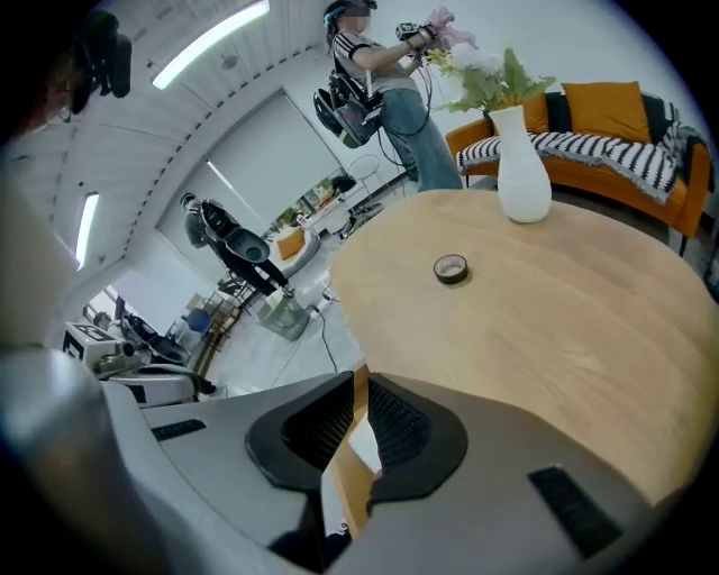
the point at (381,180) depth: 271.2 centimetres
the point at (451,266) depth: 26.1 centimetres
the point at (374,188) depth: 276.0 centimetres
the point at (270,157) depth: 220.4 centimetres
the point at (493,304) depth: 19.5 centimetres
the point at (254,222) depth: 264.5 centimetres
